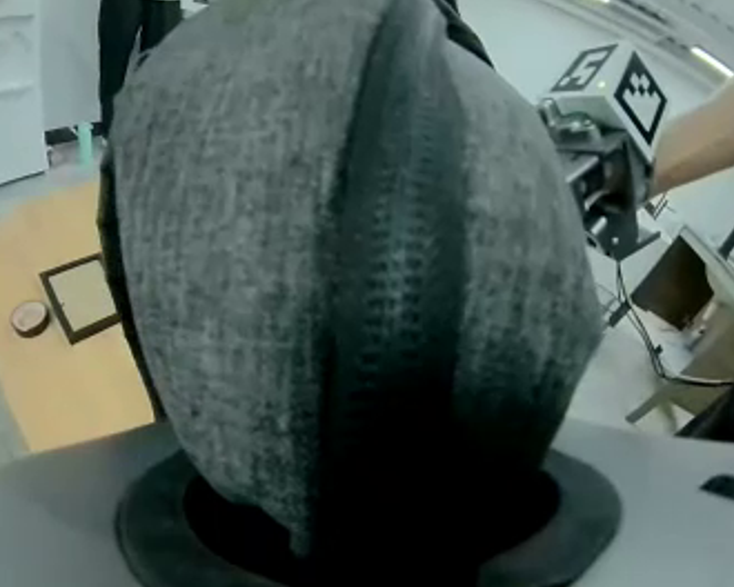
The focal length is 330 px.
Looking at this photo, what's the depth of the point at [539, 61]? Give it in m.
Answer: 3.883 metres.
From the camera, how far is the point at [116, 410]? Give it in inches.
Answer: 13.6 inches.
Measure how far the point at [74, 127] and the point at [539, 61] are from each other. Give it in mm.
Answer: 5519 millimetres.
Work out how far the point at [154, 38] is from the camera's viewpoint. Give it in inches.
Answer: 44.5 inches.
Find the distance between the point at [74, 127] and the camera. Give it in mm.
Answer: 1270 millimetres.
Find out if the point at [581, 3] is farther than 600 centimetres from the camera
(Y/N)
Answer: N.
